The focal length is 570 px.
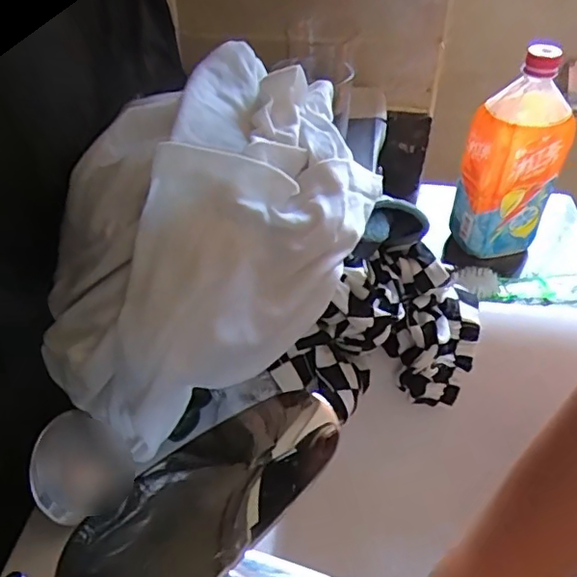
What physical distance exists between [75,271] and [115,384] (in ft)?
0.209

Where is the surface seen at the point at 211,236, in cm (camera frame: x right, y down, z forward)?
(-4.0, -2.7, 29.2)

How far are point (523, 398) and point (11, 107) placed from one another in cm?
38.3

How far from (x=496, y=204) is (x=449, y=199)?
0.648 ft

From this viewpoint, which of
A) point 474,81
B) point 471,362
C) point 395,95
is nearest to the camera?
point 471,362

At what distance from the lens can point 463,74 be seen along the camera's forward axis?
106.2 centimetres

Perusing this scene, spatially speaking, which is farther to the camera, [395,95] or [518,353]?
[395,95]

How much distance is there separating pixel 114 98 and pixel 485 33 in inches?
32.95

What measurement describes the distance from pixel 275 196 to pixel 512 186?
1.214 ft

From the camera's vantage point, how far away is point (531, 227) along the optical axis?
2.058 ft

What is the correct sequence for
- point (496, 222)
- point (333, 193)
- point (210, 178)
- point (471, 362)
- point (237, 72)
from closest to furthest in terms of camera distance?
point (210, 178), point (333, 193), point (237, 72), point (471, 362), point (496, 222)

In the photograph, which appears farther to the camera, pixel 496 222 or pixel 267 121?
pixel 496 222

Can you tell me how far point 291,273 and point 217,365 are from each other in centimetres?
6.3

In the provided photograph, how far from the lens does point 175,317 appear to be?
11.09 inches

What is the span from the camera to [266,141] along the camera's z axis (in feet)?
1.064

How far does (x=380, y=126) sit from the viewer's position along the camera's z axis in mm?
613

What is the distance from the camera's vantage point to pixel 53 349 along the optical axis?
301 millimetres

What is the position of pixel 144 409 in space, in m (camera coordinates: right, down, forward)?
(-0.074, 0.063, 0.294)

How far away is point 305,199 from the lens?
321 mm

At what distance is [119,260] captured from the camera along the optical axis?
11.45 inches

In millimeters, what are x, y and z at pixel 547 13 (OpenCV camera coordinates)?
(471, -501, 1030)

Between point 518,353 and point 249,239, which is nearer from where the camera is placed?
point 249,239

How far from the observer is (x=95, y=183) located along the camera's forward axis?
0.996 feet
